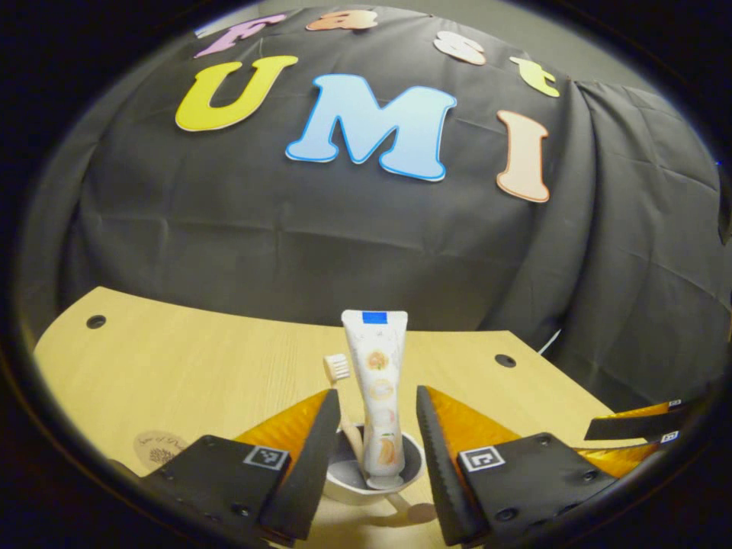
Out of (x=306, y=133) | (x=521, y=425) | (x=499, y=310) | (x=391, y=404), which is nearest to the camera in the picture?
(x=391, y=404)

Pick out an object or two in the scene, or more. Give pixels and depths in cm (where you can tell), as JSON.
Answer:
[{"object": "round coaster", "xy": [157, 448]}, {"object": "toothbrush", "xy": [337, 369], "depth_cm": 17.6}, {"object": "white toothpaste tube", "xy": [376, 381], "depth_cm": 16.9}, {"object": "white cup", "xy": [373, 482]}, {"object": "wooden desktop", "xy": [214, 374], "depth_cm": 29.3}]

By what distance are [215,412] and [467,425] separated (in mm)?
309

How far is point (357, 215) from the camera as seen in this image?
1.921 ft

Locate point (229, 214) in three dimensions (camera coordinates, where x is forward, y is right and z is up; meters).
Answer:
(0.550, -0.357, 0.178)

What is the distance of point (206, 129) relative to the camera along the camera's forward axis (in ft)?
1.516

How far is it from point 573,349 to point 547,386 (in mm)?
402

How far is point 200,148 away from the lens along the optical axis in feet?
1.563

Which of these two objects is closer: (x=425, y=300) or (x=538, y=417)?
(x=538, y=417)

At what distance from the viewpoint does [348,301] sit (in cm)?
63.9

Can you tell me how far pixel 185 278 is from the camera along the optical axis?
1.810 ft

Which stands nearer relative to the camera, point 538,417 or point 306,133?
point 538,417

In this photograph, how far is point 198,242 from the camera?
0.545 m

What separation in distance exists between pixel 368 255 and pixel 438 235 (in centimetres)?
19.0

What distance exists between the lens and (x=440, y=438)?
0.079 metres

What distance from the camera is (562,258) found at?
633 mm

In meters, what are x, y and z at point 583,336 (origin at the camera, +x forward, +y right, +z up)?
(0.557, 0.738, -0.238)

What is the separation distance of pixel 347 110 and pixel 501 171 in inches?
18.41
